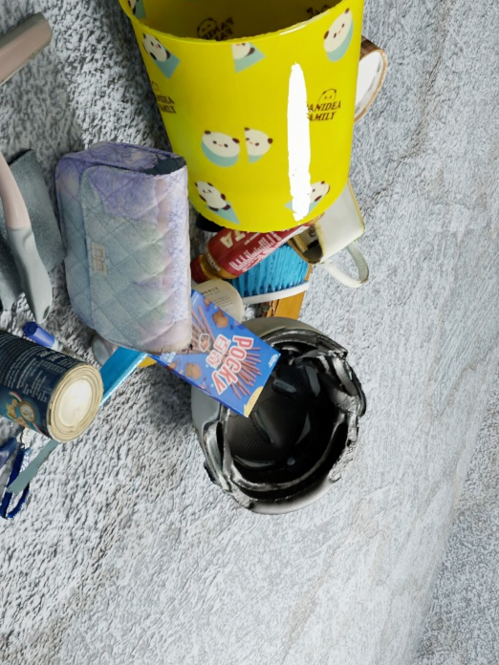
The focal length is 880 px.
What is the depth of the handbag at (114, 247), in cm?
83.8
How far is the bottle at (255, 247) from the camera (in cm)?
102.0
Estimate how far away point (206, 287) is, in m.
0.950
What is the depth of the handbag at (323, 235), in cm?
117.1
